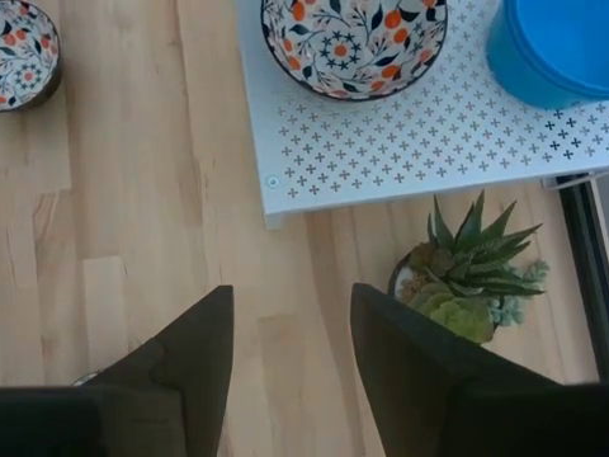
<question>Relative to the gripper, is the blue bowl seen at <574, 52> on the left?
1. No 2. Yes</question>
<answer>1</answer>
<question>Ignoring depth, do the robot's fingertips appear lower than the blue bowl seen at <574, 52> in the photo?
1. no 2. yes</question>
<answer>2</answer>
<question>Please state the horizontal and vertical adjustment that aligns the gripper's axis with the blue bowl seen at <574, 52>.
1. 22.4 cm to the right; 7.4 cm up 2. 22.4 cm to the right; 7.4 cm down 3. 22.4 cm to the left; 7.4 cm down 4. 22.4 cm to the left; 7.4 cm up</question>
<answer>1</answer>
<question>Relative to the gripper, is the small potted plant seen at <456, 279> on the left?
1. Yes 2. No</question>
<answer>2</answer>
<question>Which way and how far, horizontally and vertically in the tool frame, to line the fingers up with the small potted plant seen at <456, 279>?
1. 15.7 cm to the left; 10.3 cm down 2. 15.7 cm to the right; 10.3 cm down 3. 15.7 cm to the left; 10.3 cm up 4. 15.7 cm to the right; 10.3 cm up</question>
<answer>2</answer>
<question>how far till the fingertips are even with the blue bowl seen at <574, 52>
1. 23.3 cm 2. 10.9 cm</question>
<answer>1</answer>
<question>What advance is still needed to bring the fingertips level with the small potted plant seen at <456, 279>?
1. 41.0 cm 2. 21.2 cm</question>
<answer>2</answer>
